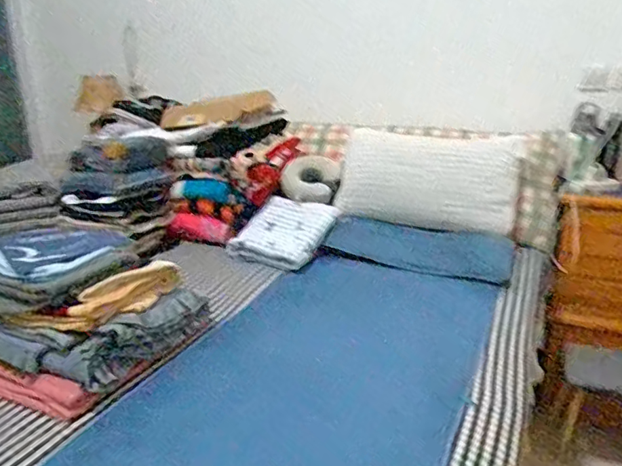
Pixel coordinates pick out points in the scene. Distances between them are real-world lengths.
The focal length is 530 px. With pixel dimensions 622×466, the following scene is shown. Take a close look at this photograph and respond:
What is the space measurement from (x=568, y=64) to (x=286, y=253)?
130.7 cm

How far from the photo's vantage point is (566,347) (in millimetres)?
1989

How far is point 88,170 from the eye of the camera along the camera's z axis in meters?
1.71

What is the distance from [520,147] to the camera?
203.9 centimetres

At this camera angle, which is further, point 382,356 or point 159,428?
point 382,356

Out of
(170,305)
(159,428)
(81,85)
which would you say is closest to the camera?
(159,428)

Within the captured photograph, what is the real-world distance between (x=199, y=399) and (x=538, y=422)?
4.827ft

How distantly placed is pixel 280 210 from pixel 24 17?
3.345 ft

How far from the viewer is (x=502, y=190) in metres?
1.96

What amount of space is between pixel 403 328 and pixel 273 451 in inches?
21.95

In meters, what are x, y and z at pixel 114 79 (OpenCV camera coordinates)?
(-0.886, -0.694, 2.365)

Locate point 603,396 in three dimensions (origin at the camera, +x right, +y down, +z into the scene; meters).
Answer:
(1.042, 0.585, 1.953)

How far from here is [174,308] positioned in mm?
1293

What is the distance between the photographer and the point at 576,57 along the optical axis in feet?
6.72

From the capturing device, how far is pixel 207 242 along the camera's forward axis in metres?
1.93

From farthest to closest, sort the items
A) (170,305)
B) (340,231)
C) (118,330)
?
(340,231), (170,305), (118,330)

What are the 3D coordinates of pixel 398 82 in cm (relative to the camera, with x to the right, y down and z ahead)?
(37.7, -65.2, 232.2)

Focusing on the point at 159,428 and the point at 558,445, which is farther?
the point at 558,445

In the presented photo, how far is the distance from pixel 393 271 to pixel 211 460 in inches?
38.76

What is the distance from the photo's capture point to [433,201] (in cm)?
205.7

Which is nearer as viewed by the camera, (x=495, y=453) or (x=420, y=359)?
(x=495, y=453)

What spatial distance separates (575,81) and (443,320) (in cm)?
116.4

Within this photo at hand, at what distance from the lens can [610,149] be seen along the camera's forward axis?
6.851ft
